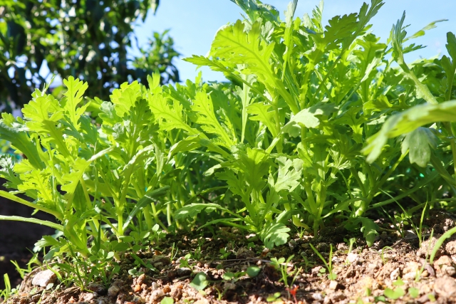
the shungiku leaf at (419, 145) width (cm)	4.0
